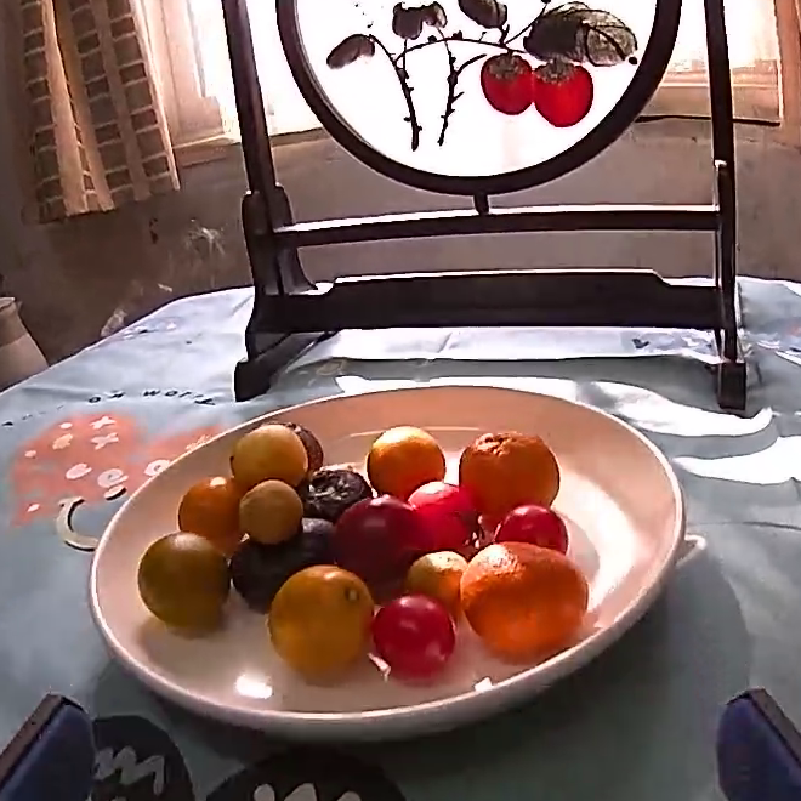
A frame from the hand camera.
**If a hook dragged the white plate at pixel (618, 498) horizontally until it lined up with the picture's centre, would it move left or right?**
left

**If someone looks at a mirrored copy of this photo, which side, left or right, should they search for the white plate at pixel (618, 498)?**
left

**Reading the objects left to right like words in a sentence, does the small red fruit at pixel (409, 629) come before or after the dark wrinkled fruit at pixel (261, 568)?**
after

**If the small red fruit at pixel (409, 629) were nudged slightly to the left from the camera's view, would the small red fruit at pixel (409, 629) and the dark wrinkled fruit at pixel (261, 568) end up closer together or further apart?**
closer together

